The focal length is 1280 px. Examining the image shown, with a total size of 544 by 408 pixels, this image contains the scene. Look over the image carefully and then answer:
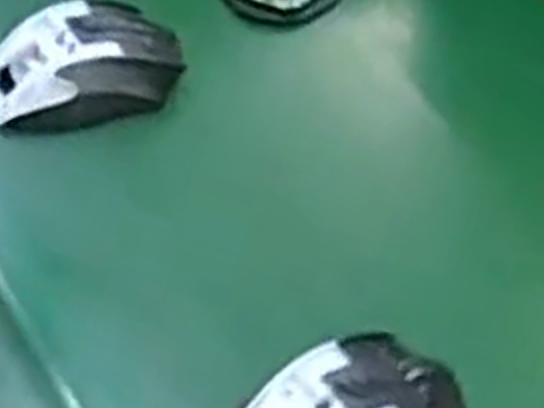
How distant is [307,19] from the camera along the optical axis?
77.9 centimetres

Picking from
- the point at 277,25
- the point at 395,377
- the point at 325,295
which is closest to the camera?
the point at 395,377

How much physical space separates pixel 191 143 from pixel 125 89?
47 mm

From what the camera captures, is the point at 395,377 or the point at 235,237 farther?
the point at 235,237

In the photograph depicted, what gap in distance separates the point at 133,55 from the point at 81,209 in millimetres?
90

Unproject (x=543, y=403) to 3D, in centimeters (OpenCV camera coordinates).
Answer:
(13.2, 9.7, 62.3)

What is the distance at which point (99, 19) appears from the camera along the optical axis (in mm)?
718

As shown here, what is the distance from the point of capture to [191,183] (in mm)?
694

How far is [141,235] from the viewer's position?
0.669 metres

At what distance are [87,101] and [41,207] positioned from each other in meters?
0.066

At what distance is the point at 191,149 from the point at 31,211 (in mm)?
97

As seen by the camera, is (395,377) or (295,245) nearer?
(395,377)

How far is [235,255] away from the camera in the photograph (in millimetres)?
665

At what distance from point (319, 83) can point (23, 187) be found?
0.596 feet

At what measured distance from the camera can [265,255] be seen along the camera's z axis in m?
0.667

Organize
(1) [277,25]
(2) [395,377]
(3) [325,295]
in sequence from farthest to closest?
(1) [277,25] → (3) [325,295] → (2) [395,377]

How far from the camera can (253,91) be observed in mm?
734

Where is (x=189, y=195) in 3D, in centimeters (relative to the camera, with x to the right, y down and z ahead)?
(-4.5, -0.5, 69.0)

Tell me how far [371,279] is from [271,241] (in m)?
0.057

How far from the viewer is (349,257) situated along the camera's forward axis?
0.664 metres

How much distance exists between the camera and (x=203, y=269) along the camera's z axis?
657 mm

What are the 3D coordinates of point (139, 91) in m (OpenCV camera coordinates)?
(-0.073, -0.061, 0.702)
